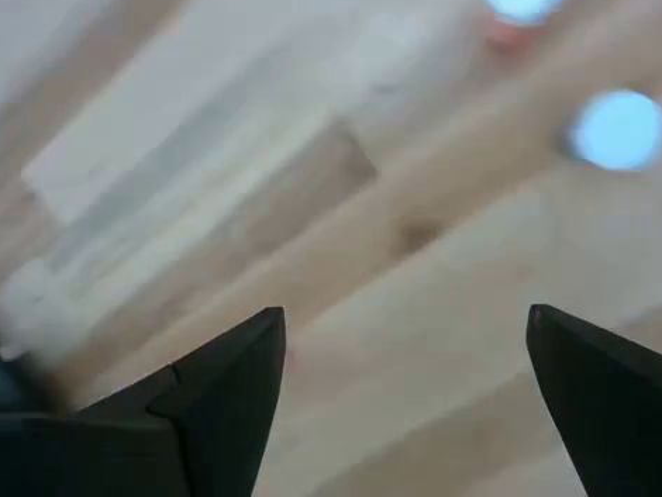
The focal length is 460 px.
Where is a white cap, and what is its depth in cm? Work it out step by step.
Position in the image: (617, 135)
Edges: (582, 111), (660, 150)
Size in pixels = √((660 - 582)² + (150 - 111)²) = 87 px
True size ≈ 3.0 cm
Depth = focal length × true size / size in pixels = 460 × 3.0 / 87 = 15.9 cm
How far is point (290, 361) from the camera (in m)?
0.27
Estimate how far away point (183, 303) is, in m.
0.28
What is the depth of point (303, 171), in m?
0.25
